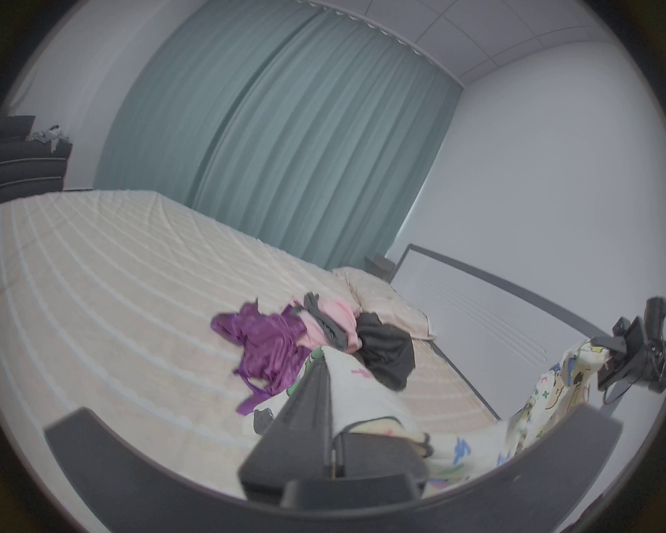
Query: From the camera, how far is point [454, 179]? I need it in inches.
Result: About 44.1 in.
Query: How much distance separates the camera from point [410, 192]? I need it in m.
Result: I'd say 1.526 m.
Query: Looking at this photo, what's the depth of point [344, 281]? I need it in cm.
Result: Point [344, 281] sits about 115.7 cm away.
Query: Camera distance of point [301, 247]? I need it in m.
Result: Depth: 1.460 m.
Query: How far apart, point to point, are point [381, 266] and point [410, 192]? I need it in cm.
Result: ~75.9 cm
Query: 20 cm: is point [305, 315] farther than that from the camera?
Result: yes
